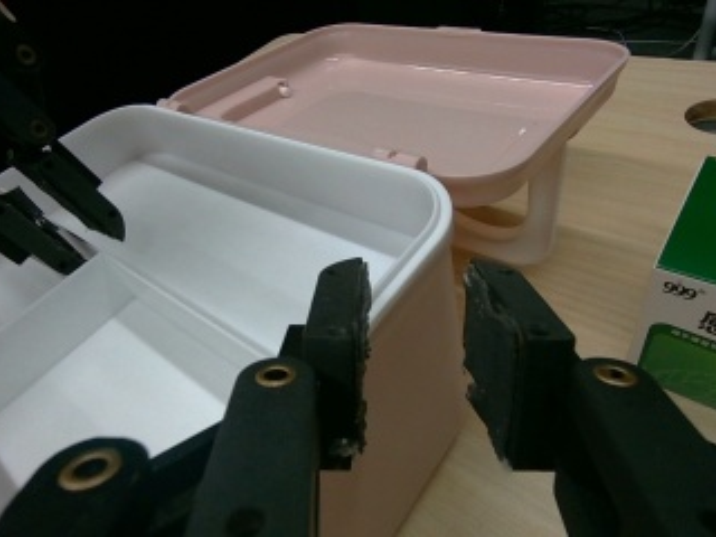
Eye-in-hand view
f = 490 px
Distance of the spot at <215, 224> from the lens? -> 21.9 cm.
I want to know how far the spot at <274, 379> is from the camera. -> 6.8 cm.
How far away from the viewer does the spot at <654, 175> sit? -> 32.0 cm.
